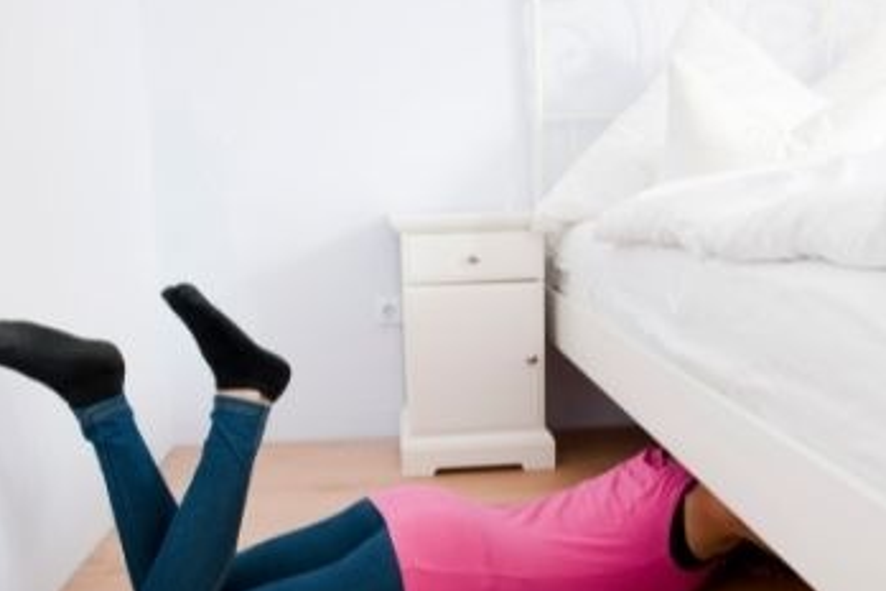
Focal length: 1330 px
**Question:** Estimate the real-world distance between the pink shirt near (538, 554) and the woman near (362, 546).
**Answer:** approx. 1.0 feet

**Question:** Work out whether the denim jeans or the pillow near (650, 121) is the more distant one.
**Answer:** the pillow

